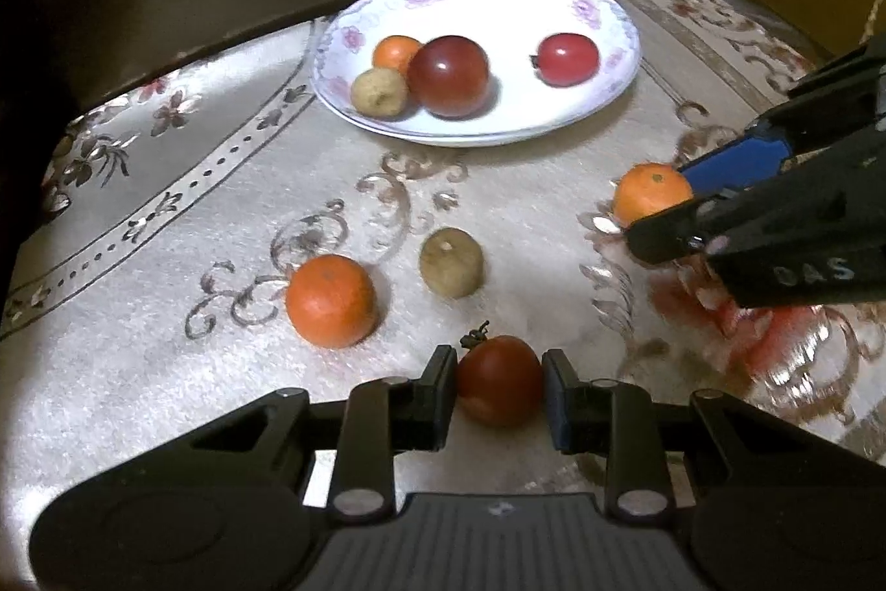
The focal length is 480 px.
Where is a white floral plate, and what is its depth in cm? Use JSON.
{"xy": [507, 8], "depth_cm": 28.9}
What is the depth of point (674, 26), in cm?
30.2
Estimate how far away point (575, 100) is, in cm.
23.8
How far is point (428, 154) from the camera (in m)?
0.233
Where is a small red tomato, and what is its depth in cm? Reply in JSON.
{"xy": [568, 58], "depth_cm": 23.3}
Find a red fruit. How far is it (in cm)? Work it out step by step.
Location: (446, 76)
Edge pixels: (406, 76), (489, 76)
Size in the image = 489 - 406 = 83 px
Real size ≈ 3.9 cm
Distance from the camera = focal length · real size / size in the image = 480 · 3.9 / 83 = 22.6 cm
